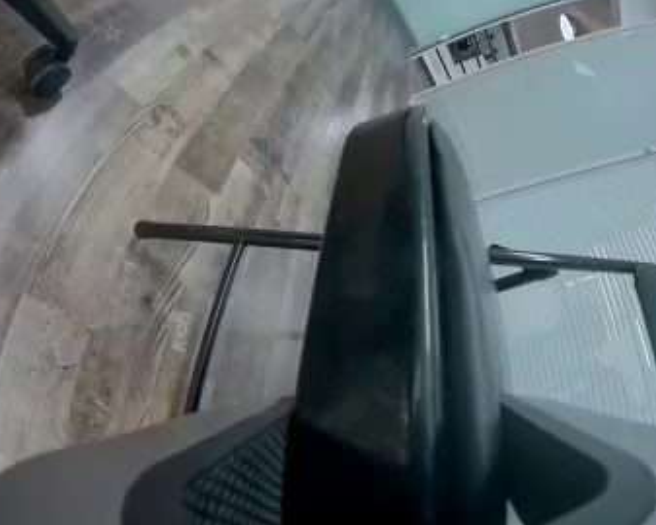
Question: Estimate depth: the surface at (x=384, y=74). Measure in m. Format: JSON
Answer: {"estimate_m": 1.464}

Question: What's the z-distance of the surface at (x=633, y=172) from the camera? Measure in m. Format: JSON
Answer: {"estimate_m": 0.692}

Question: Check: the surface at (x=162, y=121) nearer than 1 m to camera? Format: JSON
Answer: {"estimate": true}

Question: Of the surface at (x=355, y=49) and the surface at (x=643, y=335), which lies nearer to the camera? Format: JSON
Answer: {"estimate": "surface at (x=643, y=335)"}

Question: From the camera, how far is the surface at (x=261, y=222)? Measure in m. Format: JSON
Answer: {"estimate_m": 0.621}

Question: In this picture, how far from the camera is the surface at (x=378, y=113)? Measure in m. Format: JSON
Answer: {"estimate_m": 1.269}

